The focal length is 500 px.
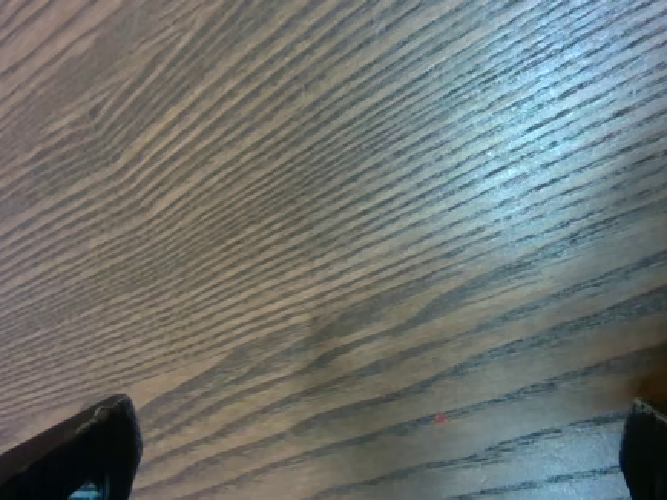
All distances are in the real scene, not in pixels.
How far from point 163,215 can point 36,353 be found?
9.8cm

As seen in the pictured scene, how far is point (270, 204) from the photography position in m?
0.14

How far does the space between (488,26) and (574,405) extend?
0.09 meters

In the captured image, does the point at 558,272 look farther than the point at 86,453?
Yes

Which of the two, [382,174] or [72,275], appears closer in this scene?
[382,174]

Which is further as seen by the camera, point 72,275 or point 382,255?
point 72,275

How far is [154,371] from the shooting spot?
176 millimetres

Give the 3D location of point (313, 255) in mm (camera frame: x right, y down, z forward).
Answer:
(-5, 1, 135)

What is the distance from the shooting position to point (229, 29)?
0.14 m

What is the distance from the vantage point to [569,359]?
0.10 meters

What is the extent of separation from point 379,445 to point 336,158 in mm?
77

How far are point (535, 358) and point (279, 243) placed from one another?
7.3 cm

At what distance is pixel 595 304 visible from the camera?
101 millimetres

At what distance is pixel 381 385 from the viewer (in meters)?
0.13

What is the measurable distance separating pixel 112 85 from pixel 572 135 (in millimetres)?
139

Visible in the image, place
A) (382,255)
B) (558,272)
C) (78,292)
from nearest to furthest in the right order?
(558,272)
(382,255)
(78,292)

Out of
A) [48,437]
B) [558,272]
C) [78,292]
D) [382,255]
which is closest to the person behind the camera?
[48,437]

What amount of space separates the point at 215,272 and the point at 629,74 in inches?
4.69

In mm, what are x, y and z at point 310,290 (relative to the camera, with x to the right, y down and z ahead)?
(-6, 11, 137)

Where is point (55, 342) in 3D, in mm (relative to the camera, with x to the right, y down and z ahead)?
(-107, 36, 202)

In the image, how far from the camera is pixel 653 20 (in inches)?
3.43

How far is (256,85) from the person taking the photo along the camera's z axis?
0.443ft

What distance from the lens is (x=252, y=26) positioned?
0.436ft
